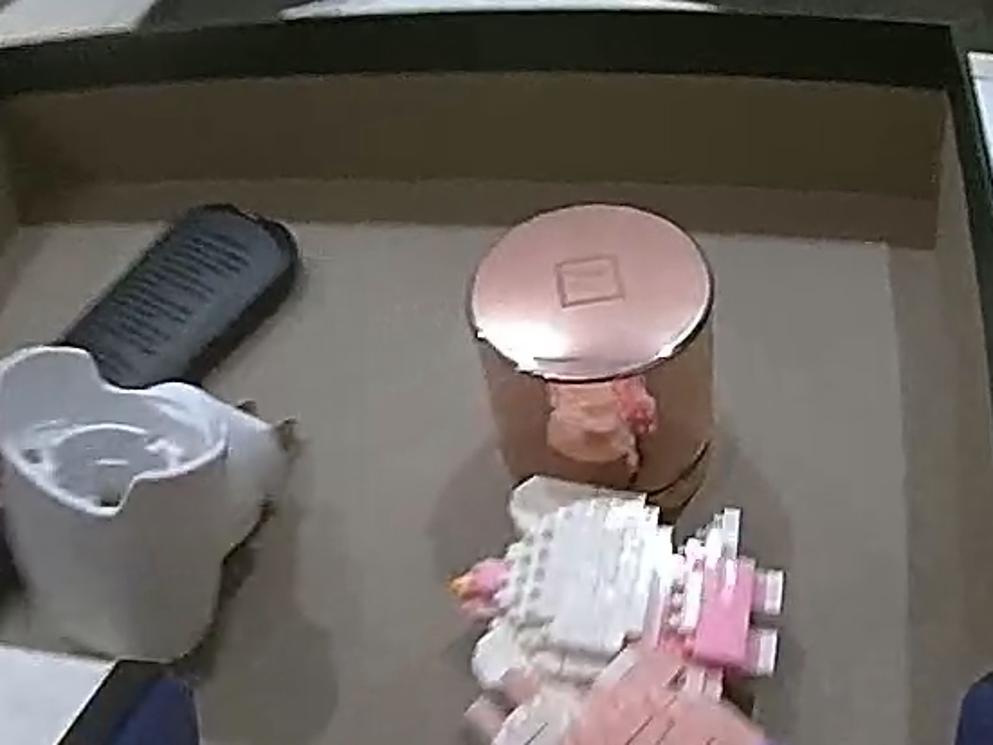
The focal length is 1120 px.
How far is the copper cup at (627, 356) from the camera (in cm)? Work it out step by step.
Actual span: about 4.1 cm
Edge pixels: (482, 356), (710, 356)
Apparent span = 710 - 482 = 228 px
Depth = focal length * actual span / apparent span = 1120 * 4.1 / 228 = 20.1 cm
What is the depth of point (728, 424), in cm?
24.6
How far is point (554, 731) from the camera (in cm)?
17.6
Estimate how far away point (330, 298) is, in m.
0.282
